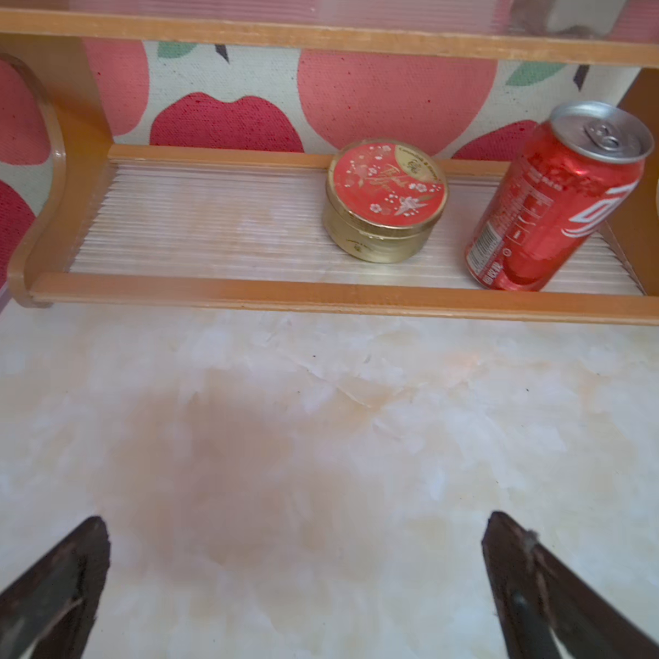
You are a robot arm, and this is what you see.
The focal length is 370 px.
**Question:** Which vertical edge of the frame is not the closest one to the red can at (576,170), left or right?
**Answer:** left

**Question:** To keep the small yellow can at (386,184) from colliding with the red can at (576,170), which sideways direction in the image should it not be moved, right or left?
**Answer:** right

